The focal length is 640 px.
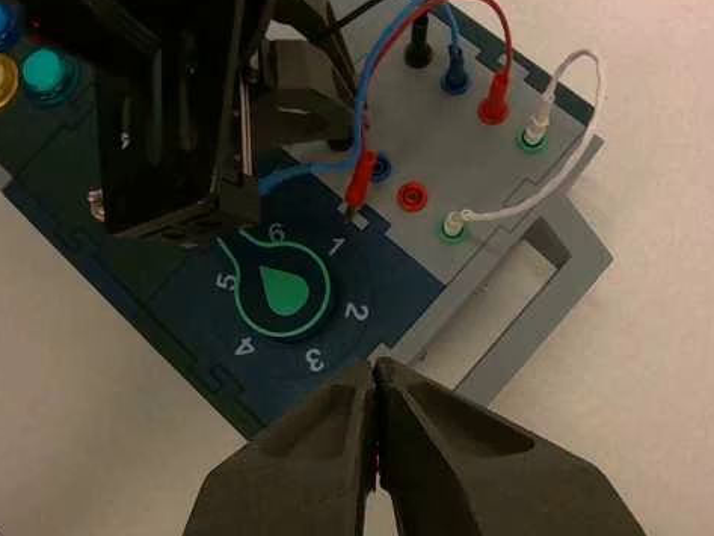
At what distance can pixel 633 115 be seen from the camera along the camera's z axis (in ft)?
1.25

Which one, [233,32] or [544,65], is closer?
[233,32]

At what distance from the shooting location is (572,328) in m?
0.36

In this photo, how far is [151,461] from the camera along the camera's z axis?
1.193ft

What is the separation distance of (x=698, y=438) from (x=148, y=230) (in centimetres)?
30.3

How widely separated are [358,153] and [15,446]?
28.1cm

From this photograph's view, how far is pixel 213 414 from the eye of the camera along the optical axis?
14.39 inches

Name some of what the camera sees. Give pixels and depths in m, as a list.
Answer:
- green-marked knob [286,290]: 0.268 m

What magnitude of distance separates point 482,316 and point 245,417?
5.76 inches

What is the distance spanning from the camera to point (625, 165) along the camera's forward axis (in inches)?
14.81

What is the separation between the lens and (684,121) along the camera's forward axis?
37.9 centimetres

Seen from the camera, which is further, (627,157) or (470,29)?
(627,157)

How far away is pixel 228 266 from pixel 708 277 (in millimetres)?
262

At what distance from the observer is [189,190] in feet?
0.58

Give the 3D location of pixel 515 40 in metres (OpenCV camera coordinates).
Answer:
(0.097, -0.141, 0.398)

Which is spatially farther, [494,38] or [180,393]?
[180,393]

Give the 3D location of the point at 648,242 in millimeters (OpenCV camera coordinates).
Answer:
(164, -14, 366)

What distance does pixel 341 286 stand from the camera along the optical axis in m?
0.29
